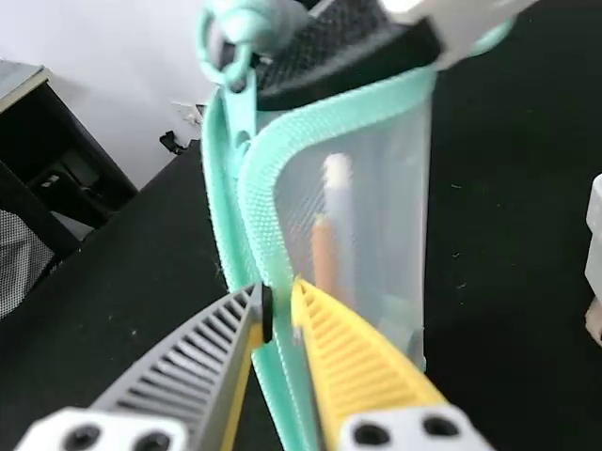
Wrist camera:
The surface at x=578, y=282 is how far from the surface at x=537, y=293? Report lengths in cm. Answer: 2.5 cm
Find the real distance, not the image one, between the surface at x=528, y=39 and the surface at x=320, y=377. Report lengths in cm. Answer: 50.7 cm
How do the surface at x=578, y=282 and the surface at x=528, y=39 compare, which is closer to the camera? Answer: the surface at x=578, y=282
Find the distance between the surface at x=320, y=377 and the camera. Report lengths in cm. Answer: 10.0 cm
